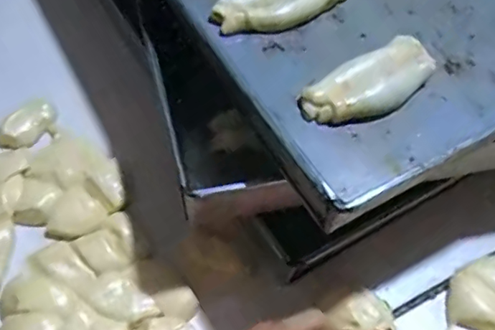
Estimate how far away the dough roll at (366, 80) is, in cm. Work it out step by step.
Edges: (306, 119), (431, 56)
True size ~ 10.3 cm
Size in pixels = sqrt((431 - 306)**2 + (119 - 56)**2) = 140 px
Focal length ~ 530 px
Distance = focal length * true size / size in pixels = 530 * 10.3 / 140 = 39.0 cm
